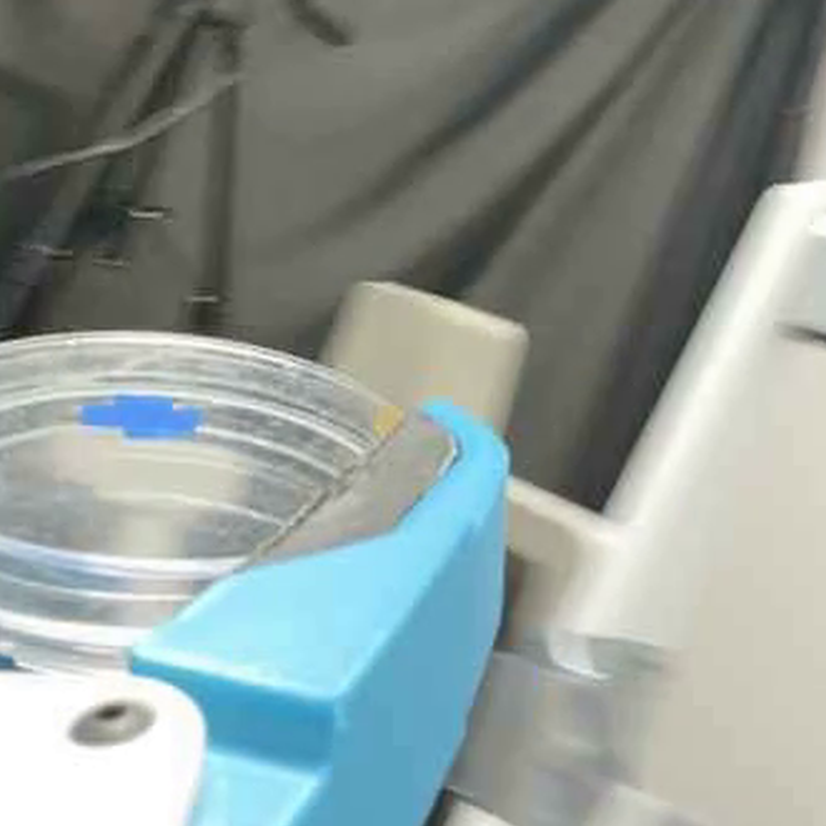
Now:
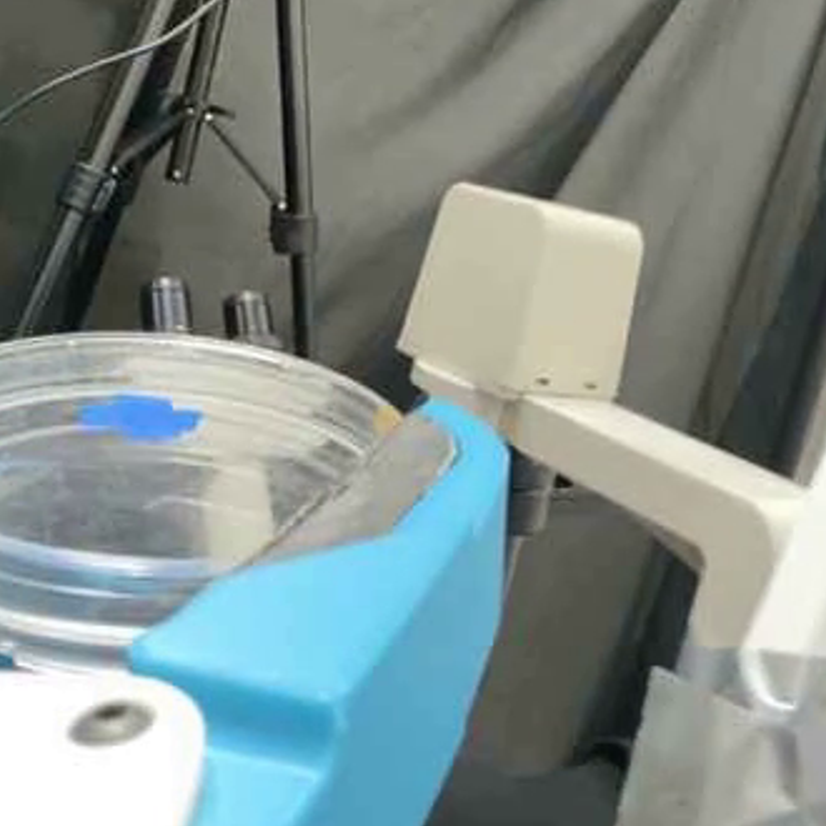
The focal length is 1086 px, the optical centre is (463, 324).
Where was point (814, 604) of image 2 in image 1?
[619, 603]
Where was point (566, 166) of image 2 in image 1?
[465, 281]
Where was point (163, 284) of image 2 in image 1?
hidden
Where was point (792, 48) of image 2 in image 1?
[661, 211]
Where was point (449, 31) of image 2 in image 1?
[366, 163]
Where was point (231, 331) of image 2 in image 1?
hidden
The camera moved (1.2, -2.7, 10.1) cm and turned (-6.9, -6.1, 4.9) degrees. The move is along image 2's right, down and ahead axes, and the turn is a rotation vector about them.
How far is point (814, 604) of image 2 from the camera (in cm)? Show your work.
In image 1: (619, 603)
Lens distortion: small
Without the rotation = (619, 603) rotated by (6.9, 6.1, -4.9) degrees = (752, 453)
Shift in y = 453 − 604 = -151 px
Pixels from centre = 453 − 324 = 129 px
Depth = (focal length × move down − pixels from centre × move ahead) / shift = (1086 × (-2.7) − 129 × 10.1) / (-151) = (-2932.2 − 1302.9) / (-151) = -4235.1 / (-151) = 28.0 cm
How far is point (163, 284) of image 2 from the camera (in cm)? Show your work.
In image 1: hidden, so can't triangulate
Estimated depth ≈ 60.9 cm
